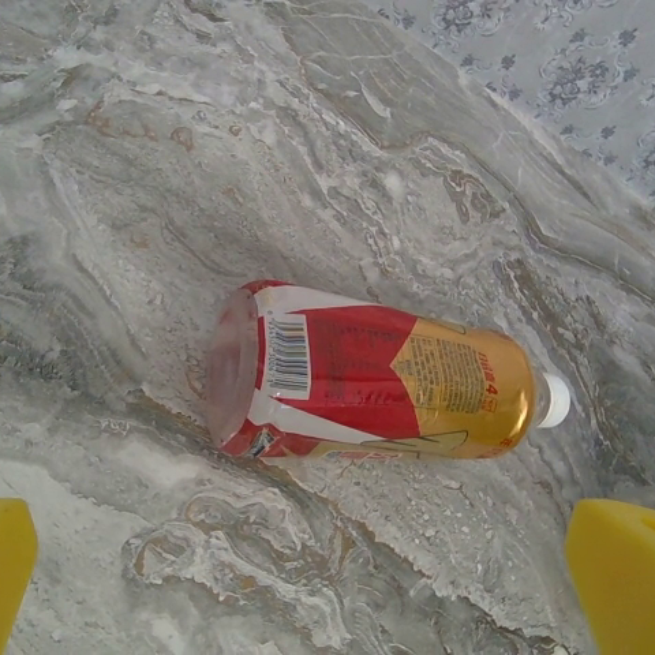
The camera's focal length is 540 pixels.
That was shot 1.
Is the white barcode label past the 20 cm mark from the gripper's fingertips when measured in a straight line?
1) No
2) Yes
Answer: 1
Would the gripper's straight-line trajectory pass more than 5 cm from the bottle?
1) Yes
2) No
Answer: 2
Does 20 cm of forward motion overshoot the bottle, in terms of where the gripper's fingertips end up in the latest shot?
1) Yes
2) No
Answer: 1
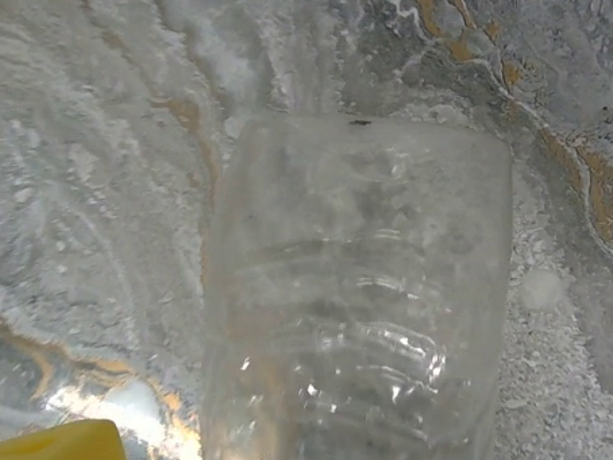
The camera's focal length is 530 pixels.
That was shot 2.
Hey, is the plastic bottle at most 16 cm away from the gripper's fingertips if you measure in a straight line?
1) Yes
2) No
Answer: 1
